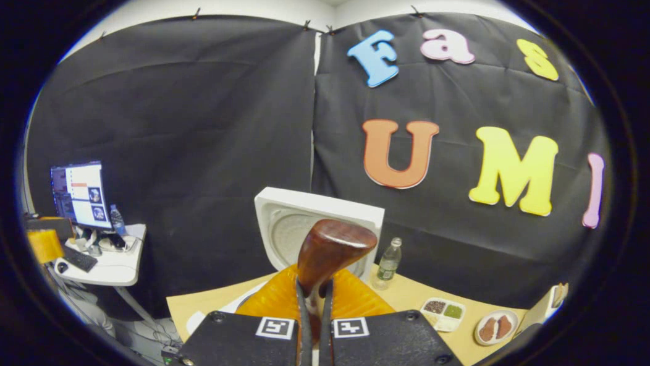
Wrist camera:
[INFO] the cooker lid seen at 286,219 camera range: 13.8 inches
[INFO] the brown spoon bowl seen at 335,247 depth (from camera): 3.4 inches
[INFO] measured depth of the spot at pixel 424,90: 26.8 inches
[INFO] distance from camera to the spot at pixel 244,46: 32.8 inches
